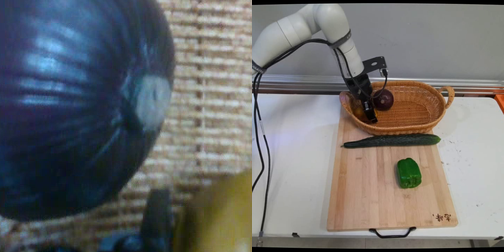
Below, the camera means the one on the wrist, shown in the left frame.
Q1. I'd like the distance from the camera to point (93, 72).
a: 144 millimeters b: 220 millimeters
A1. a: 144 millimeters

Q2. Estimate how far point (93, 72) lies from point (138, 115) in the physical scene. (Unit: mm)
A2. 19 millimeters

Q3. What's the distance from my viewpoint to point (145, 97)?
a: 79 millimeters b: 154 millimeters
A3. b: 154 millimeters

